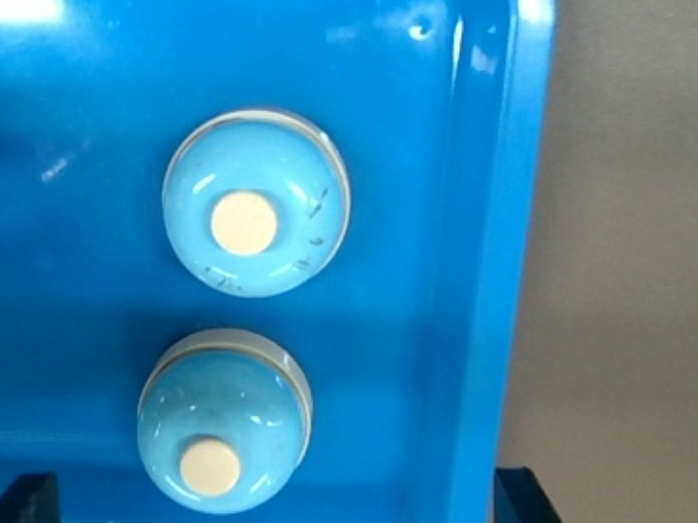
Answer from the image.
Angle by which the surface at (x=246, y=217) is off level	4 degrees
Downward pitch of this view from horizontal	74 degrees
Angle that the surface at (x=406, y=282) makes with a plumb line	89 degrees
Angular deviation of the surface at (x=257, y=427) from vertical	59 degrees
